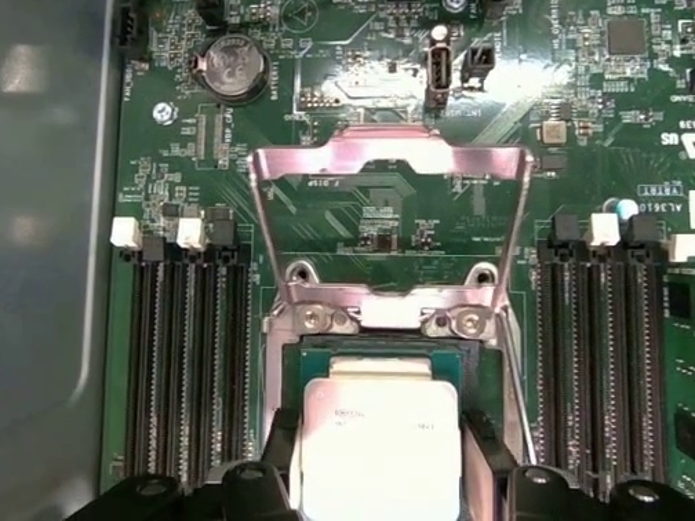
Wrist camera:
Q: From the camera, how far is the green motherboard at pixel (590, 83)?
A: 16.7 centimeters, roughly.
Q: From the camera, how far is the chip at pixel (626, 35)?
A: 16.7 centimeters, roughly.
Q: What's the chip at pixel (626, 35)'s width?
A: Looks like 1.2 centimeters.
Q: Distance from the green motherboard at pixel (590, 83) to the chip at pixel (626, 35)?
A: It comes to 1.9 centimeters.
